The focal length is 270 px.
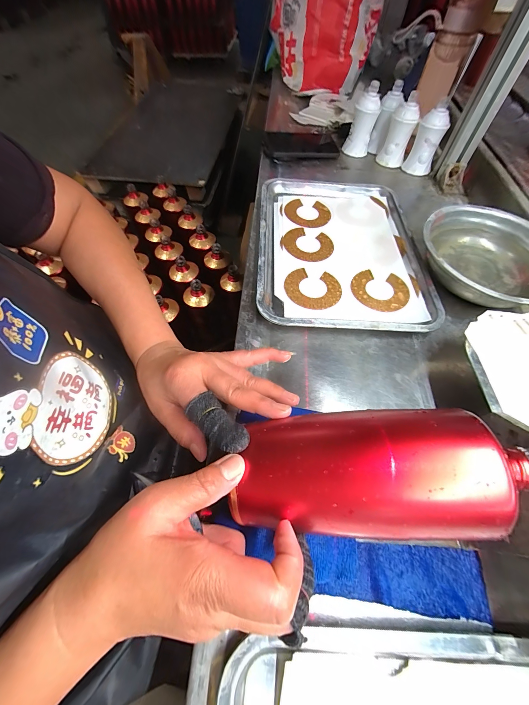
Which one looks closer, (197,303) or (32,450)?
(32,450)

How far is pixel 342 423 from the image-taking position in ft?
0.634

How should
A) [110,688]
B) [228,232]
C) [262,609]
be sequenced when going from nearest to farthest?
1. [262,609]
2. [110,688]
3. [228,232]

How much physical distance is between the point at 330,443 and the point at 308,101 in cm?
97.8

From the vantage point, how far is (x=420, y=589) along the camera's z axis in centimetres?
23.0

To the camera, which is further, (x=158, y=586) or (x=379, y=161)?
(x=379, y=161)

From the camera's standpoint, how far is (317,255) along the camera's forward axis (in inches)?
17.20

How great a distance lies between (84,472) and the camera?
20.6 cm

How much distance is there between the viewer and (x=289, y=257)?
0.432 metres

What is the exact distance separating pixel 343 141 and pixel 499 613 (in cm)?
84.1

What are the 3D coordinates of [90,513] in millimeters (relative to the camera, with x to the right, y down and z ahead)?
(-119, 110, 183)

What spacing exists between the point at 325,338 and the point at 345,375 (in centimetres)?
5.8

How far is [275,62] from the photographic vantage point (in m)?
0.954

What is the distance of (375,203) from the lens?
0.511 meters

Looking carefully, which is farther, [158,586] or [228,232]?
[228,232]

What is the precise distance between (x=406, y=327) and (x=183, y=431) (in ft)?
0.983

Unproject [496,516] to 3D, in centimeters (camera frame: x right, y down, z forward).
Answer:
(13.8, 9.8, 16.0)

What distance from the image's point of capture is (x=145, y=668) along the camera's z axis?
25.5cm

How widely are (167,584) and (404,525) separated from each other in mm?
143

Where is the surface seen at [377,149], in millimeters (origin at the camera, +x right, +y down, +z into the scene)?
(259, -467, 615)

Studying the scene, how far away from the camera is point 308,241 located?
45.4cm

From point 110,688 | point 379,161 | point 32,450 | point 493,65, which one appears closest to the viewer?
point 32,450

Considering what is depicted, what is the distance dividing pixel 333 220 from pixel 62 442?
50.7 centimetres
